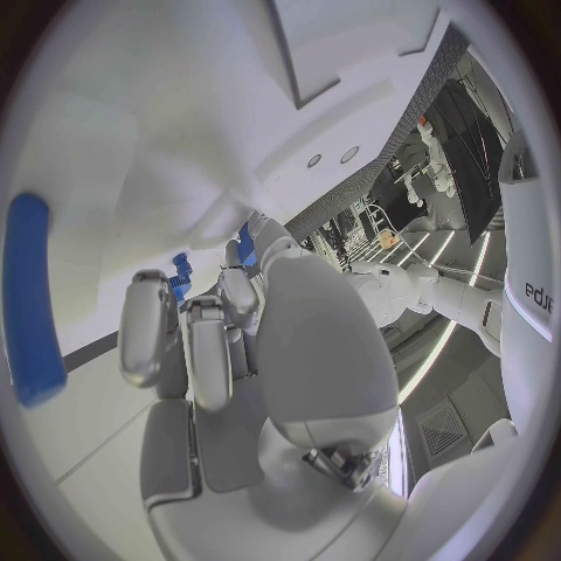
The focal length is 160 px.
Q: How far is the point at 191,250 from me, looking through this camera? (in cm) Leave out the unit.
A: 13.6
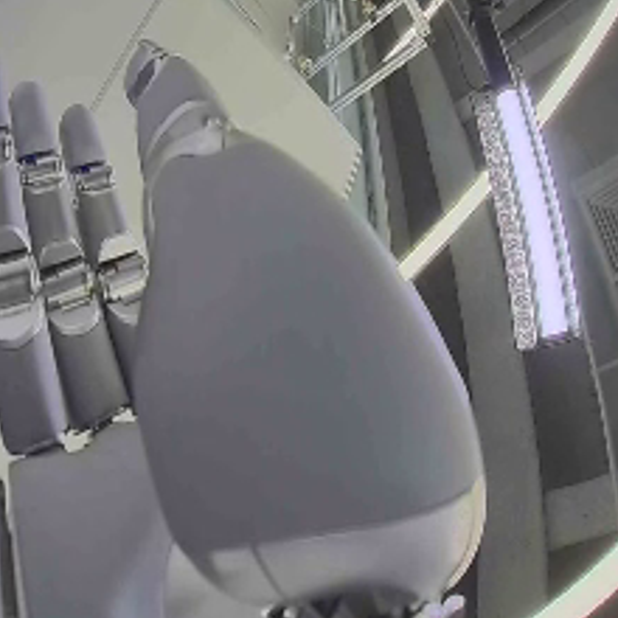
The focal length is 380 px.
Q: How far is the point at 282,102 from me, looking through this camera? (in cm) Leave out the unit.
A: 141.9
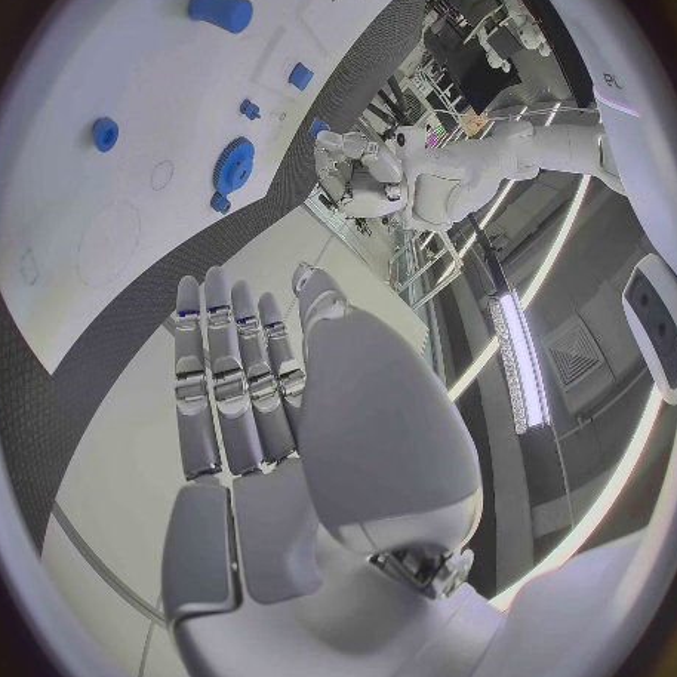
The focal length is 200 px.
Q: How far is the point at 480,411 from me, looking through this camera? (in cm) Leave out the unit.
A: 252.6
